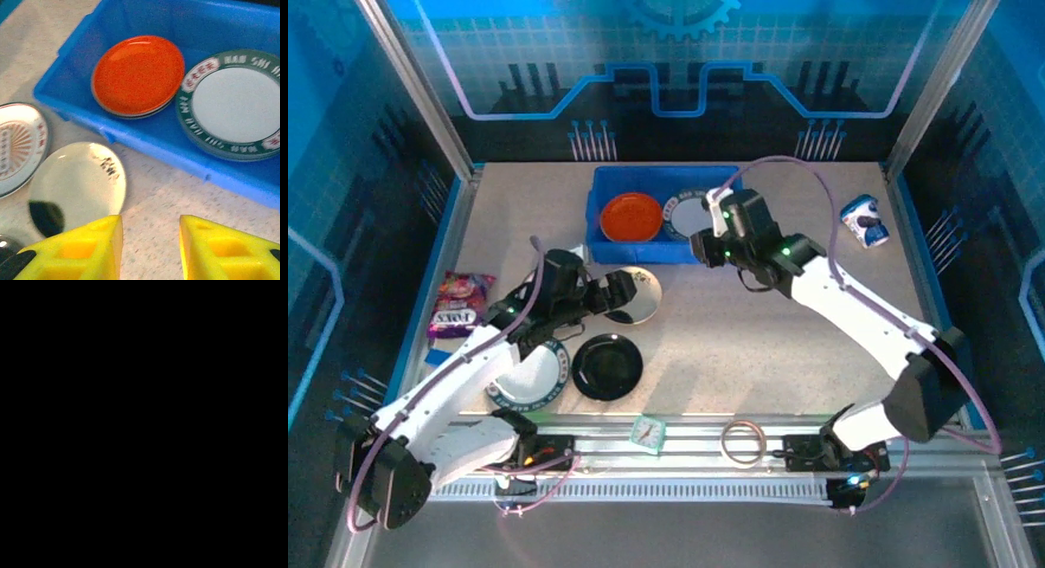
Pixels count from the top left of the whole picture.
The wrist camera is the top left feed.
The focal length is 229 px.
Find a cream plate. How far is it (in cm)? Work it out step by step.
Position in the image: (77, 184)
Edges: (28, 200), (124, 169)
Apparent span = sqrt((124 - 28)^2 + (200 - 169)^2) = 101 px
Actual span: about 15.1 cm
Distance from the camera = focal length * actual span / apparent span = 229 * 15.1 / 101 = 34.2 cm
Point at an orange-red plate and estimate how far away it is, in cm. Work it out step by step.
Position in the image: (138, 75)
Edges: (91, 76), (183, 76)
Apparent span = 183 - 91 = 92 px
Actual span: about 15.2 cm
Distance from the camera = focal length * actual span / apparent span = 229 * 15.2 / 92 = 37.8 cm
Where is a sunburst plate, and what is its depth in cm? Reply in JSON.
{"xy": [2, 149], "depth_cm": 39.6}
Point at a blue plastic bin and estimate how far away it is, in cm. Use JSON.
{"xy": [152, 149], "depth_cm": 25.4}
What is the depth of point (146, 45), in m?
0.392
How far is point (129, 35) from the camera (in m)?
0.443
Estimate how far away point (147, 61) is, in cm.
39.1
